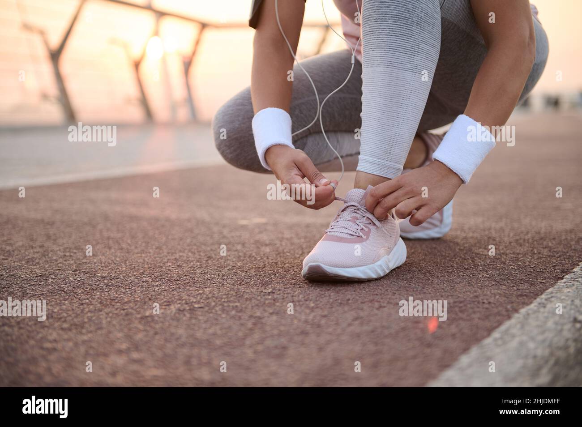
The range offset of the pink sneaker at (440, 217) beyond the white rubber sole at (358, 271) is 27.4 centimeters.
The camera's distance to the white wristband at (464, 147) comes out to 97.8 centimeters.
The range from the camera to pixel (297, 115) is 122.2 centimeters.
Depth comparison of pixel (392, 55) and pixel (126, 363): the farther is pixel (392, 55).
